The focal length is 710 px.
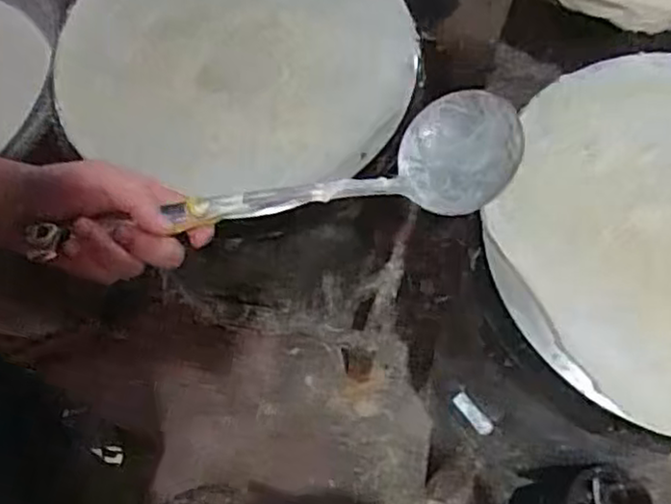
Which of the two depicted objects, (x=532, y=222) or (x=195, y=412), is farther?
(x=195, y=412)

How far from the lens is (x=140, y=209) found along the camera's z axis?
44.1 centimetres

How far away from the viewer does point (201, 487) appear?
1350 millimetres

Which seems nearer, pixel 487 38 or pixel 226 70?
pixel 226 70

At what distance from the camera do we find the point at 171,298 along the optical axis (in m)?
1.201

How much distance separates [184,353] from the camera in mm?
1484

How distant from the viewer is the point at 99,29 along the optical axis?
783 mm

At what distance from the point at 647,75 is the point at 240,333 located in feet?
3.216

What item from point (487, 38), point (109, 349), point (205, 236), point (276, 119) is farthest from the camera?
point (487, 38)

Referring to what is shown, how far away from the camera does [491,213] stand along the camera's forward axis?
677 mm

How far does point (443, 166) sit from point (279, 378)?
0.964m

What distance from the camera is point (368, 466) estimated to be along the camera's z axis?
1.365 m

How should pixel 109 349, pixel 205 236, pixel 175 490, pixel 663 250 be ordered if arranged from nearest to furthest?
pixel 205 236, pixel 663 250, pixel 175 490, pixel 109 349

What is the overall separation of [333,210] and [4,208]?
1.154 ft

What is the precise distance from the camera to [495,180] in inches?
21.37

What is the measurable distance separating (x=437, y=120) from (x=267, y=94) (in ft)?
0.784

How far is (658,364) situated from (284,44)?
0.477m

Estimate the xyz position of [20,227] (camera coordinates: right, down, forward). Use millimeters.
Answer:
(-195, -15, 434)

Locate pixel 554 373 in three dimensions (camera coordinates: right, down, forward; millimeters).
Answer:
(195, 108, 635)

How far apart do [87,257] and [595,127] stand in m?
0.505

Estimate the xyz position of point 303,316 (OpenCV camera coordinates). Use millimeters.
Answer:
(-50, 102, 1111)

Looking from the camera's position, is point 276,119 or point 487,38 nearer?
point 276,119

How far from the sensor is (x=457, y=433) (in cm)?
107.3
